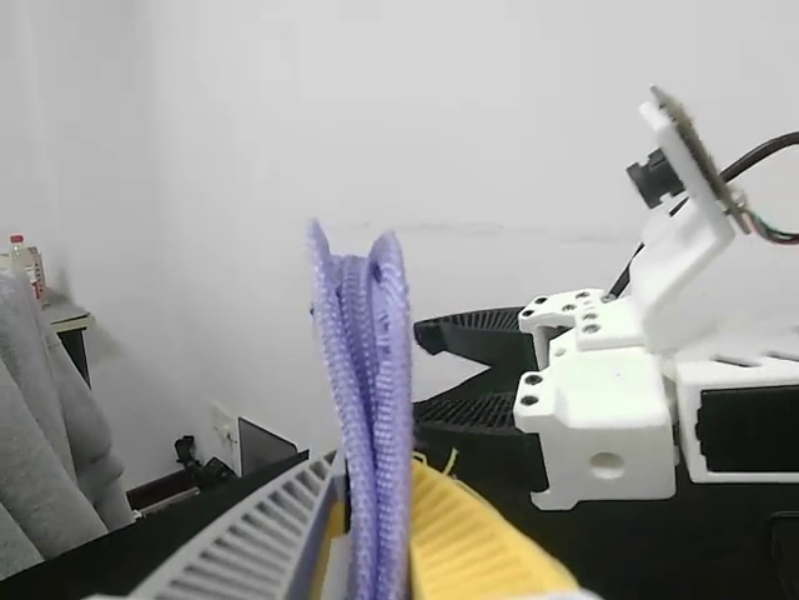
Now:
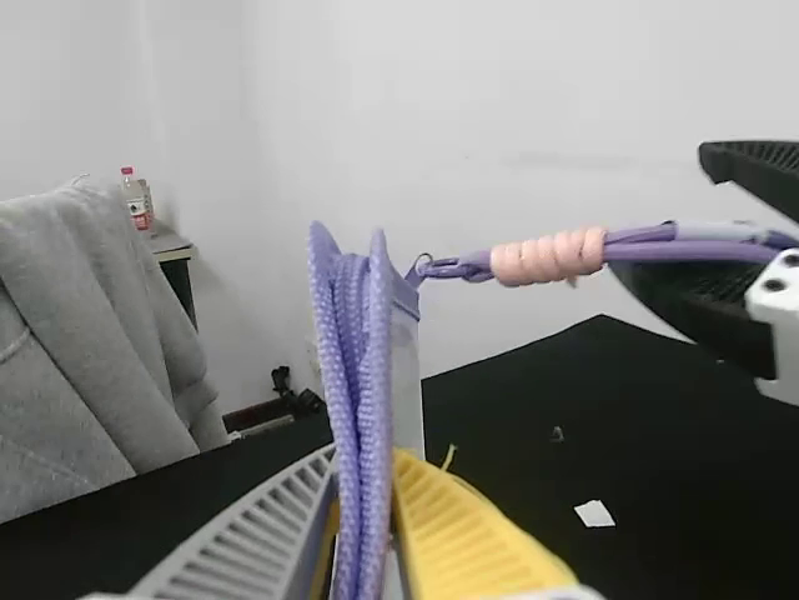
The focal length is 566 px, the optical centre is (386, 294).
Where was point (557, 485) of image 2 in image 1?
hidden
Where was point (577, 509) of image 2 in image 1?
hidden
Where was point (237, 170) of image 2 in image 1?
[137, 237]
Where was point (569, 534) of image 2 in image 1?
hidden
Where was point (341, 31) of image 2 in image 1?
[243, 108]
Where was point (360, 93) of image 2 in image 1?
[263, 164]
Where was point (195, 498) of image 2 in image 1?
[109, 575]
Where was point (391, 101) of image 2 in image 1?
[293, 173]
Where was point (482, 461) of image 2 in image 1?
hidden
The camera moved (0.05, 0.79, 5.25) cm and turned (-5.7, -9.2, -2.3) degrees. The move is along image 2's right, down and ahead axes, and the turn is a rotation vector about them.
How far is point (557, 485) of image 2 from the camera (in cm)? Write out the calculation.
Same point in image 1: hidden, so can't triangulate
Depth by eye ≈ 47.5 cm
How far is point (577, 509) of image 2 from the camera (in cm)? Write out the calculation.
Same point in image 1: hidden, so can't triangulate
Depth by eye ≈ 44.8 cm
